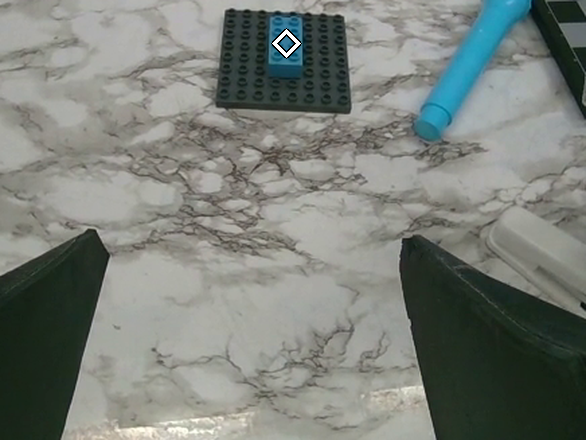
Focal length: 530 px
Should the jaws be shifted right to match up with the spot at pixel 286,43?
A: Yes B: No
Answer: A: Yes
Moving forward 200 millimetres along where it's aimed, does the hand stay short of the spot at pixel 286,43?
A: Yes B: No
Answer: A: Yes
